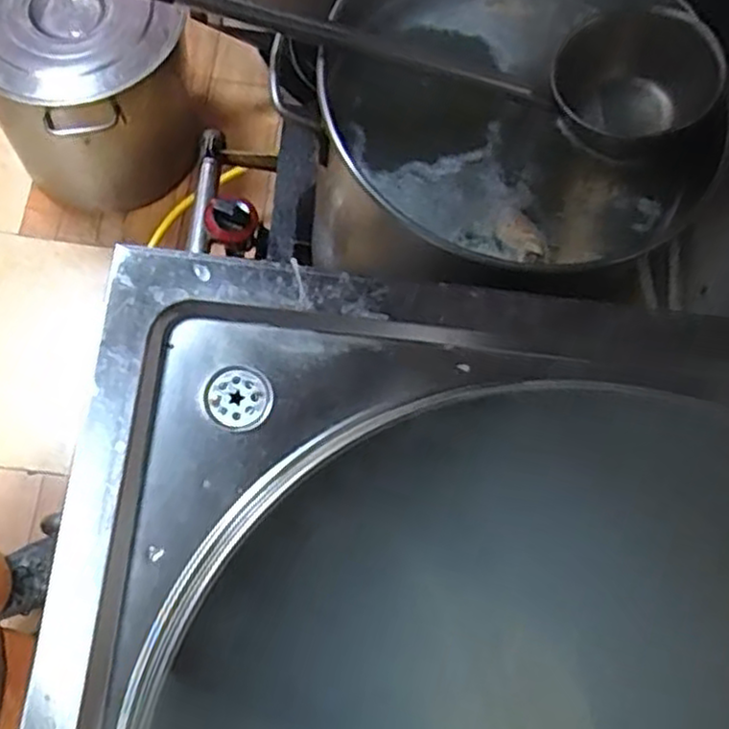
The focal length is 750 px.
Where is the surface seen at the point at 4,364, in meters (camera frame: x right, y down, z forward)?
(-0.673, -0.002, 1.342)

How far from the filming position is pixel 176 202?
4.584 ft

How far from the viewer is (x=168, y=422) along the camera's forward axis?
1.589 ft

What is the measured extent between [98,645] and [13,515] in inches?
36.47

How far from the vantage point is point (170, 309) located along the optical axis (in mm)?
502

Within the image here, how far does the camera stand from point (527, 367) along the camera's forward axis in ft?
1.715

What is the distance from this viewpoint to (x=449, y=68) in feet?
2.393

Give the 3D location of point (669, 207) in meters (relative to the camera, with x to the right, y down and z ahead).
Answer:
(0.283, -0.147, 0.729)

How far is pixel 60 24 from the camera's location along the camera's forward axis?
3.805ft

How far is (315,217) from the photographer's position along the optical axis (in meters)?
1.047

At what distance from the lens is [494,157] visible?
740 millimetres

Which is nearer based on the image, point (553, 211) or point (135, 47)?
point (553, 211)

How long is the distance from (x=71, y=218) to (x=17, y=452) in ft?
1.544

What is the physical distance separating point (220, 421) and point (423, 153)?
0.390m

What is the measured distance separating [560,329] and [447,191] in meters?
0.241

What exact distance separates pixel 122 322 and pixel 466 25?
53.3 cm

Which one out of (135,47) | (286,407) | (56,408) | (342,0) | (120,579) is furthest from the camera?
(56,408)

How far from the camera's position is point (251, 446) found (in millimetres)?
485

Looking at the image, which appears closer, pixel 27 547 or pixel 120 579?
pixel 120 579

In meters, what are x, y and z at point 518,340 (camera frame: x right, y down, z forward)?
(0.105, -0.017, 0.528)

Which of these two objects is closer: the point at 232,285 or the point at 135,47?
the point at 232,285

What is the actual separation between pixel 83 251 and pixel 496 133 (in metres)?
0.950

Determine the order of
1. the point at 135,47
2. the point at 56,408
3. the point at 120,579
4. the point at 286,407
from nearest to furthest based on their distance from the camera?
the point at 120,579
the point at 286,407
the point at 135,47
the point at 56,408
